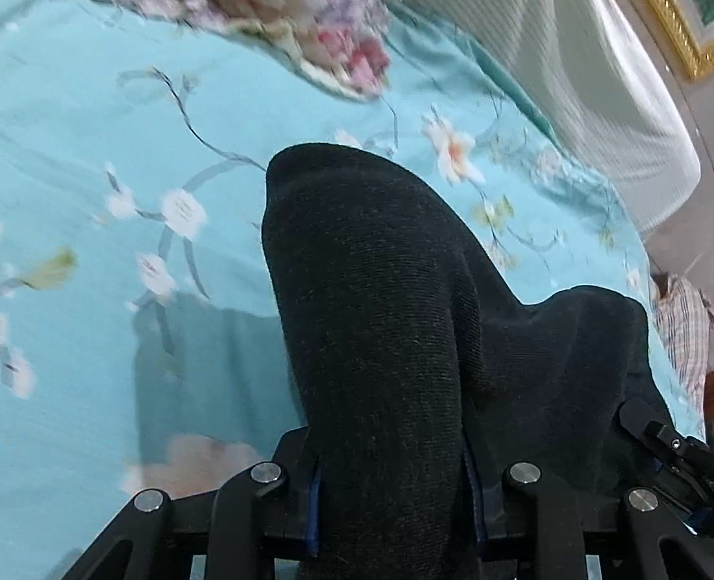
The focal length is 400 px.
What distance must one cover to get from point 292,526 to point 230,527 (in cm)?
1.3

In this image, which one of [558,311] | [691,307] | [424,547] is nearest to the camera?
[424,547]

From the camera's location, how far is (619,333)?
0.179 m

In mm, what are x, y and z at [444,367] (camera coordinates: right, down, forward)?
(23, 20, 101)

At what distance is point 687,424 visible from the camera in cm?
51.5

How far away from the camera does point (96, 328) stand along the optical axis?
0.469ft

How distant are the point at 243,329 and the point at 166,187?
91 mm

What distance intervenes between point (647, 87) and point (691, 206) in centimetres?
86.4

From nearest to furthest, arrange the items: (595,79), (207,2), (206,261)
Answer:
(206,261) < (207,2) < (595,79)

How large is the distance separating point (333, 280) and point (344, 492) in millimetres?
54

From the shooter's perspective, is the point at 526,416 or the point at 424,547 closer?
the point at 424,547

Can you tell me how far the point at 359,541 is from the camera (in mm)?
79

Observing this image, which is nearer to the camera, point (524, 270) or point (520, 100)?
point (524, 270)

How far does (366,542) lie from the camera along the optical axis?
79mm

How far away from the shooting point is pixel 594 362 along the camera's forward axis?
0.166 m

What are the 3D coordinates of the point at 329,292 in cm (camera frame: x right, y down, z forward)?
(-0.7, 0.1, 10.5)

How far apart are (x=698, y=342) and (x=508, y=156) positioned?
57.84 inches

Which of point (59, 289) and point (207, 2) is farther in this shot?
point (207, 2)

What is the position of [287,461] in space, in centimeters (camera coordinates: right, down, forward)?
(-1.7, 4.1, 8.8)

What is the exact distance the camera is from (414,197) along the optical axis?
0.410ft

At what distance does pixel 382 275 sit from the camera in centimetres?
10.6

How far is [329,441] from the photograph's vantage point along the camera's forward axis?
0.294 feet
